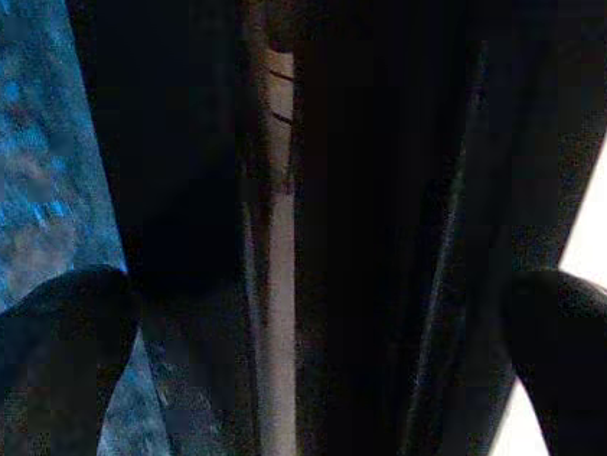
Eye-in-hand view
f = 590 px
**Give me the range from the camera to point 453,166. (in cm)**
Approximately 9.4 centimetres.

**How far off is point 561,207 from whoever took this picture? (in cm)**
Estimated at 9.6 centimetres.

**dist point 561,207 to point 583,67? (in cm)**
It comes to 2.5 centimetres.

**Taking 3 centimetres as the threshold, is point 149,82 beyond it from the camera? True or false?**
True

